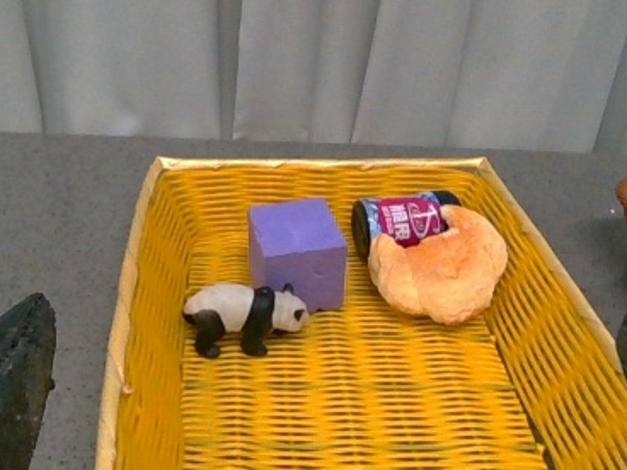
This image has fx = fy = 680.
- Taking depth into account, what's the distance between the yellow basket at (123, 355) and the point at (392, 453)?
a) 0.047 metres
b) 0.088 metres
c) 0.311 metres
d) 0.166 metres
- d) 0.166 metres
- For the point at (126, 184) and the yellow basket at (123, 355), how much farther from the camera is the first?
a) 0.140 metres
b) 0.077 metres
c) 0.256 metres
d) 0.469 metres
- c) 0.256 metres
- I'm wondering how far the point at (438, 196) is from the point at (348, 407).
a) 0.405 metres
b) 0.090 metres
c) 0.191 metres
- c) 0.191 metres
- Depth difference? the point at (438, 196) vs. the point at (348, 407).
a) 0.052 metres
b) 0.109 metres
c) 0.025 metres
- b) 0.109 metres
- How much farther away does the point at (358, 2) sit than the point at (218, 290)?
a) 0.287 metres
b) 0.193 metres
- b) 0.193 metres
